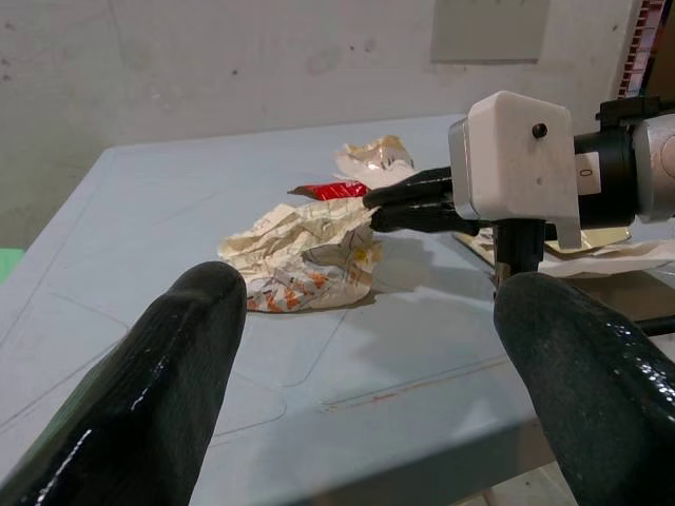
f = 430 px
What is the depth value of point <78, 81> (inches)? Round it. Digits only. 32
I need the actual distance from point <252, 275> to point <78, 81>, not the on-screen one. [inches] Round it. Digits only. 31
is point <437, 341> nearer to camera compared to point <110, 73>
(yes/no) Yes
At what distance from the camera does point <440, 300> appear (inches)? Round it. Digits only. 11
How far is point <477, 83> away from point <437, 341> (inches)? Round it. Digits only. 36
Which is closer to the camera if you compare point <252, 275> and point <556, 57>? point <252, 275>
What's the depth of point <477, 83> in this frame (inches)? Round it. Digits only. 39
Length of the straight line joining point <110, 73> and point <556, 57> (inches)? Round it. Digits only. 39
